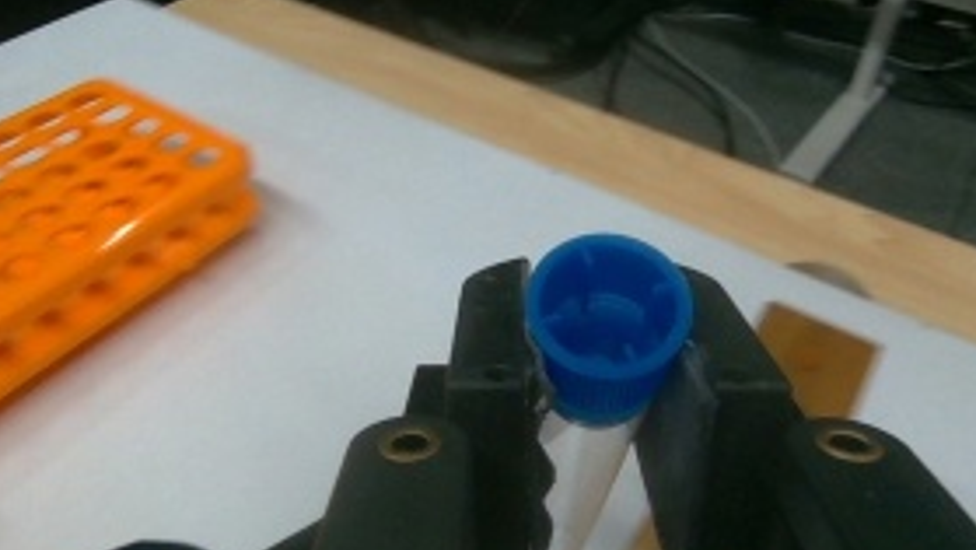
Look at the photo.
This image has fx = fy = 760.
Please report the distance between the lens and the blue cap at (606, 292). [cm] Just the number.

9.7

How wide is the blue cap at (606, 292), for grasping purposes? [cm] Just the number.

1.9

